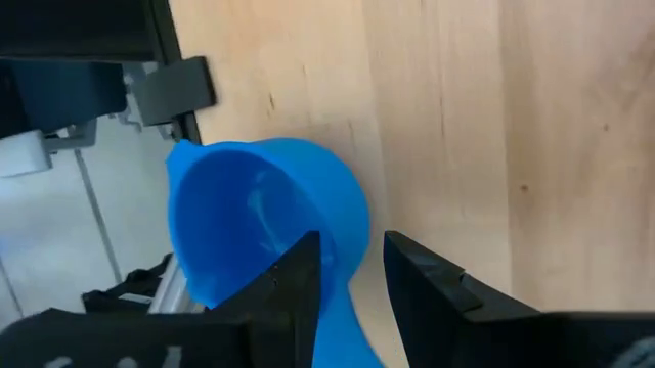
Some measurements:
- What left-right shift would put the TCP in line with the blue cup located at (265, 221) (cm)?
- It's 4.1 cm to the left.
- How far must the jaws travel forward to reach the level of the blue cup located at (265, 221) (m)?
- I'd say 0.055 m.
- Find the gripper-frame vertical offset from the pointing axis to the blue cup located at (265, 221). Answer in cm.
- The gripper should go 2.0 cm down.
